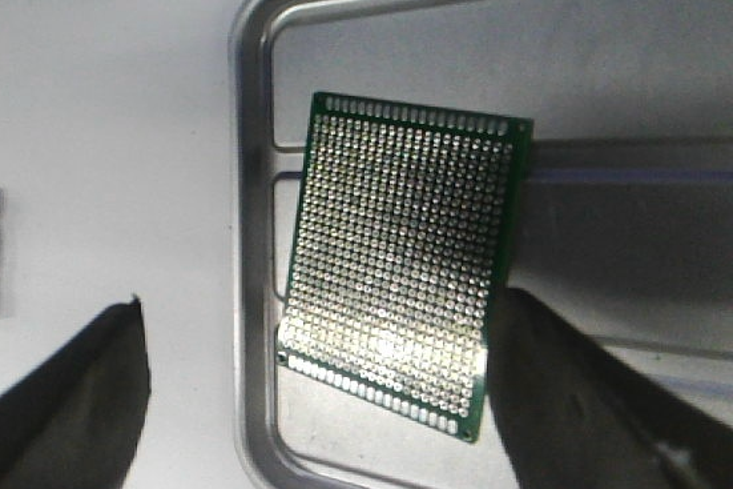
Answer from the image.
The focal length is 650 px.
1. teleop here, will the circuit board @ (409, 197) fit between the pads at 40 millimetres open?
No.
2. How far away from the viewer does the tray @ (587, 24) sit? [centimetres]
14.8 centimetres.
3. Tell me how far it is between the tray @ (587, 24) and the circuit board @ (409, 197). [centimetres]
5.8 centimetres.
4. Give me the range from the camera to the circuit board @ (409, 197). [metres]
0.170 metres.
